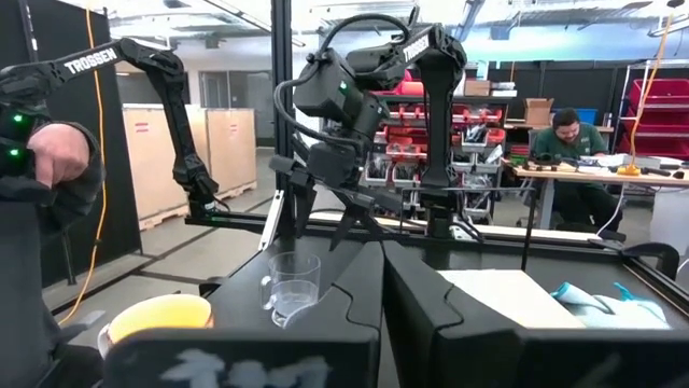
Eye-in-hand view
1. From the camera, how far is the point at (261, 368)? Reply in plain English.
In this image, the depth of the point at (261, 368) is roughly 3.6 cm.
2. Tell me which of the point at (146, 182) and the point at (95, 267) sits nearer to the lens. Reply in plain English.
Of the point at (146, 182) and the point at (95, 267), the lower depth value goes to the point at (95, 267).
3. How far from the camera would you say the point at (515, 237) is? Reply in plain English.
The depth at the point at (515, 237) is 76.8 cm.
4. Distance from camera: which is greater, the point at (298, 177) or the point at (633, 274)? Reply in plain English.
In terms of distance to the camera, between the point at (298, 177) and the point at (633, 274) the larger belongs to the point at (633, 274).
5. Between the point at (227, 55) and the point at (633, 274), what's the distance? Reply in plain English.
As the crow flies, the point at (227, 55) to the point at (633, 274) is 504.7 cm.
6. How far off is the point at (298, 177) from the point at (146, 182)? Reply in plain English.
A straight line from the point at (146, 182) to the point at (298, 177) would be 306.7 cm long.
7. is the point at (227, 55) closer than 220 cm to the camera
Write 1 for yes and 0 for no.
0
